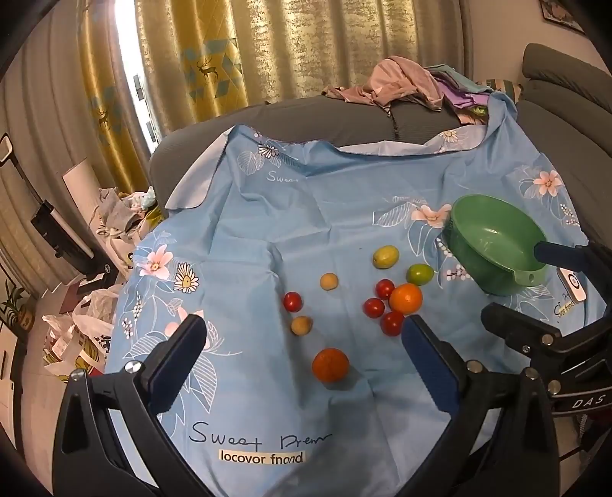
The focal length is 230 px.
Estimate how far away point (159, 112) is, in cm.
71.6
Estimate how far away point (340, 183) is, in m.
0.58
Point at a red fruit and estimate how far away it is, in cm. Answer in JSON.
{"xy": [373, 307], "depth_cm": 29.6}
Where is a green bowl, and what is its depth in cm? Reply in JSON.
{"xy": [489, 235], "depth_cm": 36.6}
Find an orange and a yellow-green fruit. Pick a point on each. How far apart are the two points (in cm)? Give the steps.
Orange: pixel (406, 297), depth ≈ 27.9 cm
Yellow-green fruit: pixel (383, 259), depth ≈ 34.9 cm
Offset across the image ≈ 4.8 cm
Depth offset = 34.9 − 27.9 = 7.0 cm
Distance = √(offset across the image² + depth offset²) = √(4.8² + 7.0²) = 8.5 cm
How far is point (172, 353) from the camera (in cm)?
7.2
